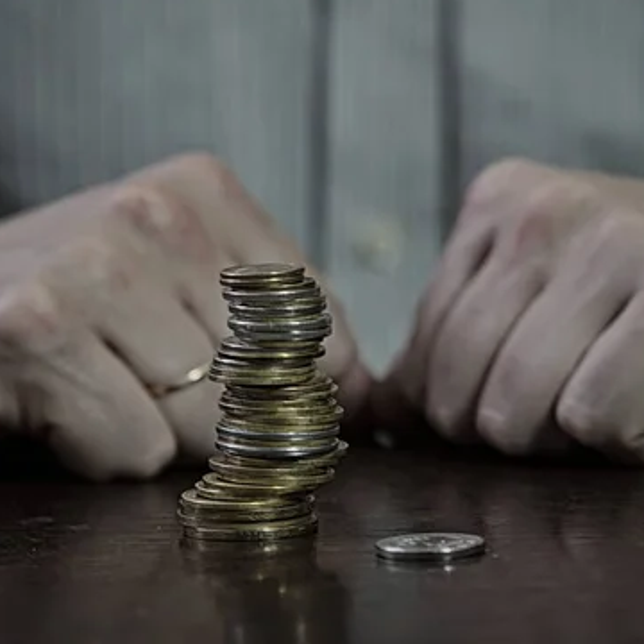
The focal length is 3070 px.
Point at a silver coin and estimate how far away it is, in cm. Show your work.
Position in the image: (430, 546)
Endpoints: (376, 548), (483, 544)
Span in pixels = sqrt((483 - 376)**2 + (548 - 544)**2) = 107 px
True span ~ 2.0 cm
Depth = focal length * true span / span in pixels = 3070 * 2.0 / 107 = 57.4 cm
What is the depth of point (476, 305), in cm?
72.2
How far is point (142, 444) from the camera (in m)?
0.69
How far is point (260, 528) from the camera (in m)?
0.60
